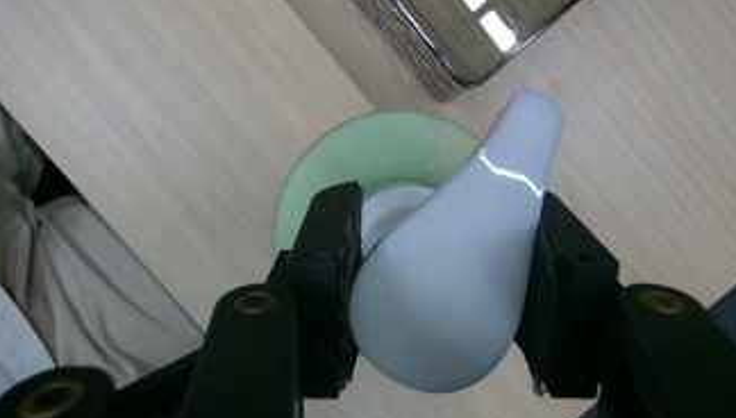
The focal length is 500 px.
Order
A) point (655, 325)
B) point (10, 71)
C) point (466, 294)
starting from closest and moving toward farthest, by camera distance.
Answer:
1. point (655, 325)
2. point (466, 294)
3. point (10, 71)

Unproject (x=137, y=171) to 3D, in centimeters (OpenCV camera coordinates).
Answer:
(-15.1, -2.5, 32.9)

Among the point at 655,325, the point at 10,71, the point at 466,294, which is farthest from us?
the point at 10,71

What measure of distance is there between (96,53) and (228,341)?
32.4 cm

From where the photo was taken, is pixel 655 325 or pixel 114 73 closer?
pixel 655 325

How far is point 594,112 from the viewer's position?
0.332 metres

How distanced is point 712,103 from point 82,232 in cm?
48.0

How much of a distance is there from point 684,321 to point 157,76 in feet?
1.086

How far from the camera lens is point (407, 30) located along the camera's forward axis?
26.6cm

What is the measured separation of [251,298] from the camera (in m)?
0.074

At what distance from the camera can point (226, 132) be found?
1.075 ft

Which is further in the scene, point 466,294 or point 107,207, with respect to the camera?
point 107,207

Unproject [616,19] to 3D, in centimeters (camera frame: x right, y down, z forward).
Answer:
(17.1, -13.0, 32.7)

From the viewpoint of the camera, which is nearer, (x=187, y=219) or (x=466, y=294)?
(x=466, y=294)

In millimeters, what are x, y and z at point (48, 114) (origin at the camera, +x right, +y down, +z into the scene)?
(-206, -61, 325)

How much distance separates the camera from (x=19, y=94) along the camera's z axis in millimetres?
323

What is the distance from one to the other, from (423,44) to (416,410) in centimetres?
24.6

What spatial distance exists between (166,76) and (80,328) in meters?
0.200

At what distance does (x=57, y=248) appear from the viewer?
1.283 feet

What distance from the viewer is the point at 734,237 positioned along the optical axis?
1.125ft

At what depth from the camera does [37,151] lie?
1.417 feet

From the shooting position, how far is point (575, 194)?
337 mm
